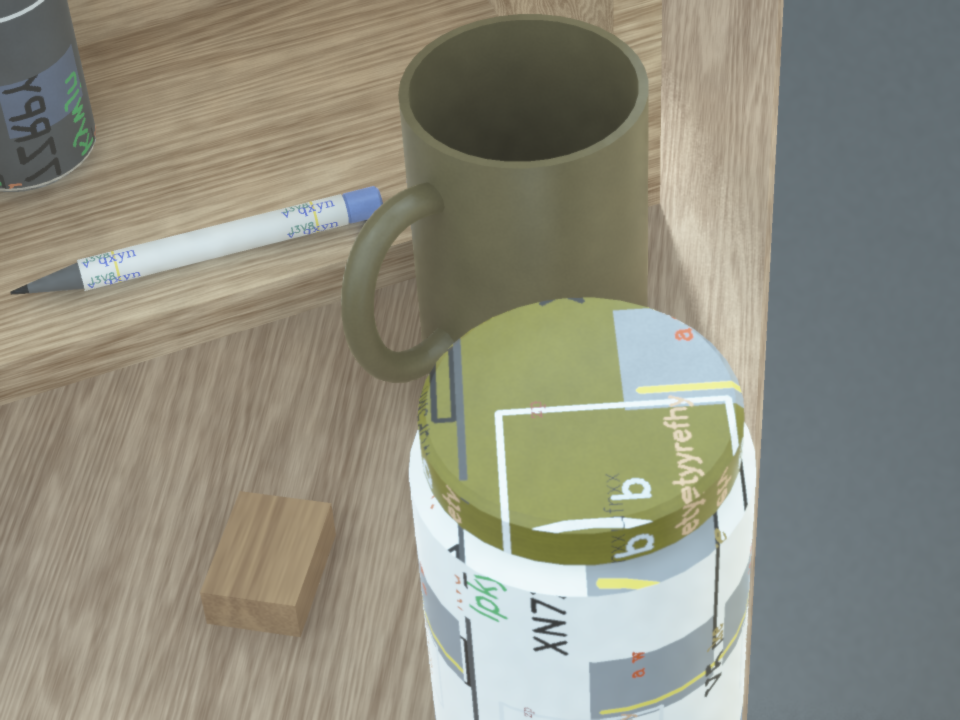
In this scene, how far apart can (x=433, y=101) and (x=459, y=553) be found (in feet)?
0.705

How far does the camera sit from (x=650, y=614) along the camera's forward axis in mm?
498

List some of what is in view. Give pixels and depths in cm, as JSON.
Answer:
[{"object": "jar", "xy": [584, 518], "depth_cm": 48.0}, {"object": "block", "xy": [268, 564], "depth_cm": 63.9}]

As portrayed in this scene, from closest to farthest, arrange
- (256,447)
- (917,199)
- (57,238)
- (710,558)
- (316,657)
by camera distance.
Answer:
(710,558)
(316,657)
(256,447)
(57,238)
(917,199)

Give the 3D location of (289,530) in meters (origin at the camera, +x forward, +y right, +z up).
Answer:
(0.648, -0.057, -0.051)

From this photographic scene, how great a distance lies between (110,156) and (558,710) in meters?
0.335

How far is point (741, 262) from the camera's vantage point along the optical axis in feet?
2.441

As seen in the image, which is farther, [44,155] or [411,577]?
[44,155]

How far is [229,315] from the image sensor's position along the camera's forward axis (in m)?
0.726

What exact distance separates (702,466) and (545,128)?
0.770 ft

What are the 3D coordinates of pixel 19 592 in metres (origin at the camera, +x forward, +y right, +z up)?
(0.656, -0.139, -0.070)

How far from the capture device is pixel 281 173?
0.763 meters

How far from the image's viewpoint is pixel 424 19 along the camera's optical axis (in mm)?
824

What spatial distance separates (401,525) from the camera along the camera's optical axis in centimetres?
66.7

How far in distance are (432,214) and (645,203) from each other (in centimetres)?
6.9

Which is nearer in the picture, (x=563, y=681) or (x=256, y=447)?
(x=563, y=681)

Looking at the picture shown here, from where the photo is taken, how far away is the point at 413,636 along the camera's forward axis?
636mm

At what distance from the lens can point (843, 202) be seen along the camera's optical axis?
1.802 metres
